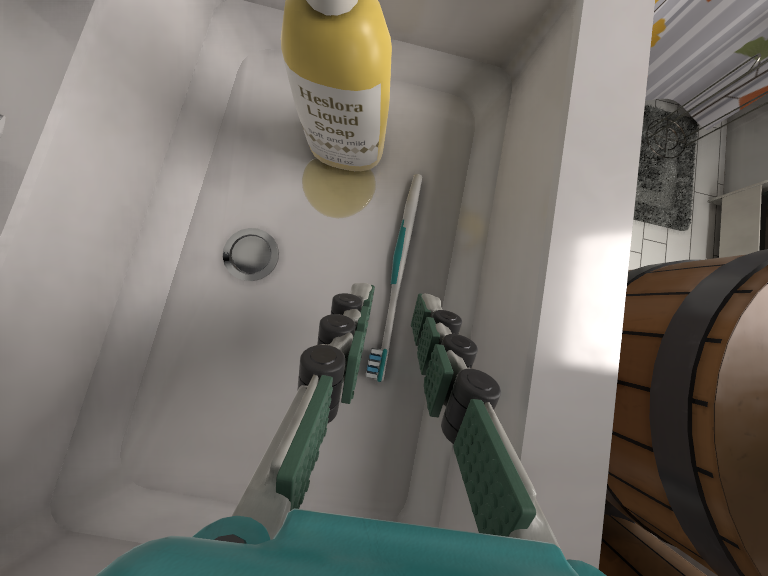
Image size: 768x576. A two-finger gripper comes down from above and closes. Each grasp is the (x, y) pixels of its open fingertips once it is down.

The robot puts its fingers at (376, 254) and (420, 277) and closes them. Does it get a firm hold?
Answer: Yes

